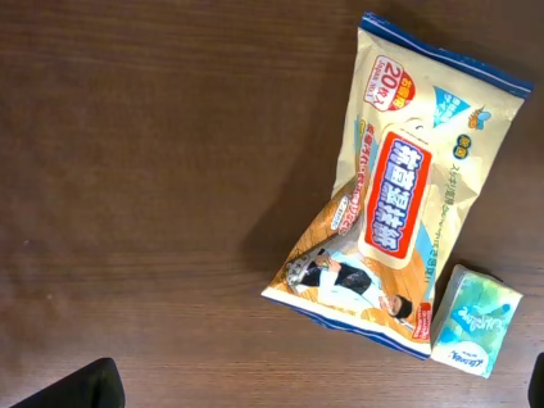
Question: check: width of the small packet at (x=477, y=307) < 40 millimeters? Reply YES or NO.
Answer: NO.

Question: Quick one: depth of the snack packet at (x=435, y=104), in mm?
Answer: About 300 millimeters.

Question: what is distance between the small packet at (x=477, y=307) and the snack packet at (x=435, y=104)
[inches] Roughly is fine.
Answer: That's roughly 6 inches.

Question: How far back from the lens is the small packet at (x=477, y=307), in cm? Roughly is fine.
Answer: 32 centimeters from the camera.

